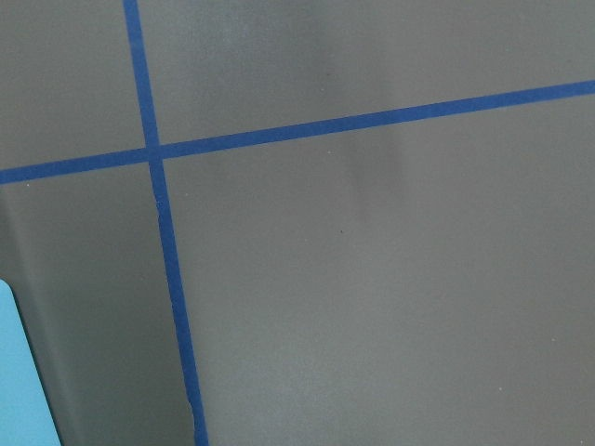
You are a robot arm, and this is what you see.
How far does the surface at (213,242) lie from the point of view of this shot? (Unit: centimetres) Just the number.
31.2
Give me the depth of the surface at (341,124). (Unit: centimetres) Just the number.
31.5
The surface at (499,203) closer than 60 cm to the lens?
yep
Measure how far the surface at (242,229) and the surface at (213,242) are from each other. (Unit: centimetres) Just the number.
2.3
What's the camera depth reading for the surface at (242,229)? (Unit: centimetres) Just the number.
31.3
